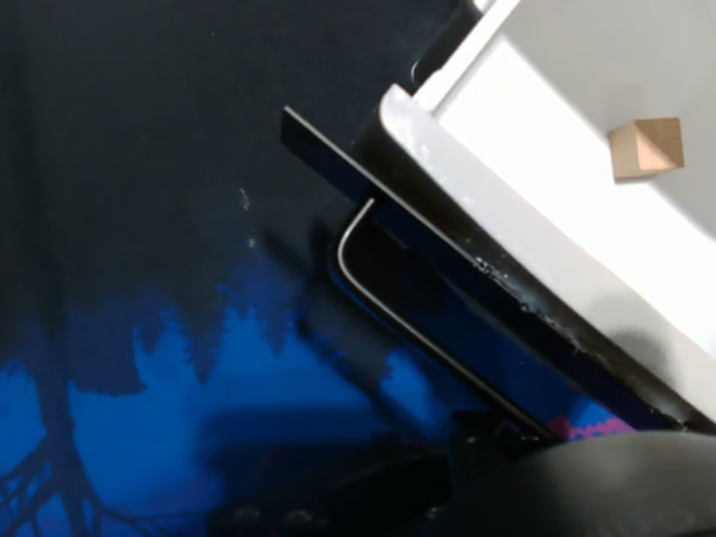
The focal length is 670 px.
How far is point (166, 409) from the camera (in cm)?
34.0
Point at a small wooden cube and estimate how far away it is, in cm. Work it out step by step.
Pixel: (646, 139)
Opposite edges: (643, 120), (650, 176)
Span in the image = √((650 - 643)² + (176 - 120)²) = 56 px
Physical span ≈ 2.4 cm
Distance = focal length · physical span / span in the image = 670 · 2.4 / 56 = 28.7 cm
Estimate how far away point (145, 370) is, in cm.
33.9
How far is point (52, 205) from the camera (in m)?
0.33
